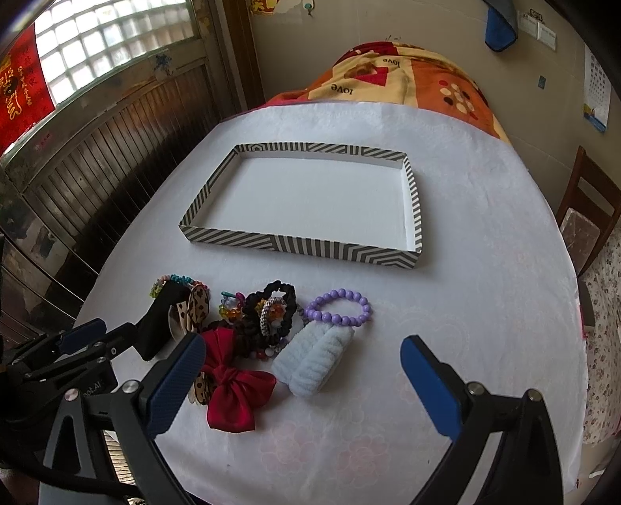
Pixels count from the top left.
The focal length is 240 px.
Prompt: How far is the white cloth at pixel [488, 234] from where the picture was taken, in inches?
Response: The white cloth at pixel [488, 234] sits about 12.4 in away.

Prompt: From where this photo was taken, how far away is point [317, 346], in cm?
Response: 20.9 cm from the camera.

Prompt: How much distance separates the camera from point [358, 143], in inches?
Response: Estimated at 17.2 in.

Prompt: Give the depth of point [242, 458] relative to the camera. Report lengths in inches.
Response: Roughly 6.7 in from the viewpoint.

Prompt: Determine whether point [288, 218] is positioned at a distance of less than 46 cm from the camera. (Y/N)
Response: Y

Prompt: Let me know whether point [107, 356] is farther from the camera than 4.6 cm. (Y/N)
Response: Y

